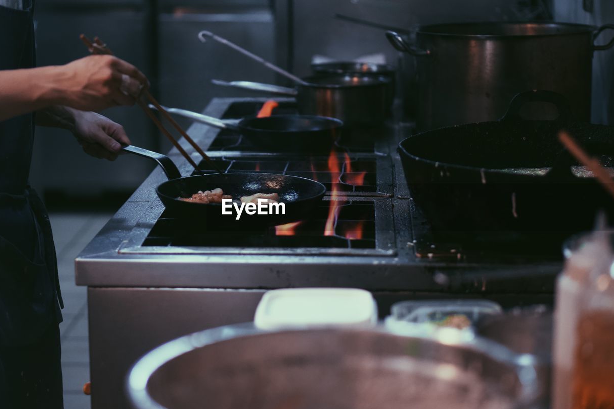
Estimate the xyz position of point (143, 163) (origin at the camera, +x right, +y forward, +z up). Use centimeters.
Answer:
(-94, 446, 24)

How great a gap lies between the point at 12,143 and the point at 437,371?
1.19 metres

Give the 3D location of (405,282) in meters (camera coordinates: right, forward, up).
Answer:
(0.16, 1.26, -0.13)

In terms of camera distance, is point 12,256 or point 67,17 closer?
point 12,256

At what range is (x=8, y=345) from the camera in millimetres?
1579

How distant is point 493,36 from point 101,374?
111 cm

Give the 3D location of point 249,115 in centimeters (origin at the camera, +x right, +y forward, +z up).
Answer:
(-20, 272, 31)

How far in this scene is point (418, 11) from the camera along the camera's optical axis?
3.51 m

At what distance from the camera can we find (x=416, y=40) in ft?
6.51

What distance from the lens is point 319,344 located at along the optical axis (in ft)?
2.47

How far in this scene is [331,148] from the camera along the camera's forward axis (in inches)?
83.1

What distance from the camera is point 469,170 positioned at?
119 centimetres

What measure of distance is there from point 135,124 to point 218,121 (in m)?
2.27

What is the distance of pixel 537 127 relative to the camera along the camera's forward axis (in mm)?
1576

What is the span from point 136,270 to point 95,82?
1.03ft

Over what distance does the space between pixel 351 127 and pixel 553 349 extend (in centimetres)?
156

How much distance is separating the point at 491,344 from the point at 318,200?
759 mm

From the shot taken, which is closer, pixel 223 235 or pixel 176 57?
pixel 223 235

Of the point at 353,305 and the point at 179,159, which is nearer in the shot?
the point at 353,305

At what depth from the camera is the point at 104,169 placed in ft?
14.7

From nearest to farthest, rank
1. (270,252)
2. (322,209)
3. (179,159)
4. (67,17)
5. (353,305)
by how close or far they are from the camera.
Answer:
1. (353,305)
2. (270,252)
3. (322,209)
4. (179,159)
5. (67,17)

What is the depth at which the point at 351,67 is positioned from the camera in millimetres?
2862

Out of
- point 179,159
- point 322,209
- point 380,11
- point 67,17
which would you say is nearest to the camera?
point 322,209
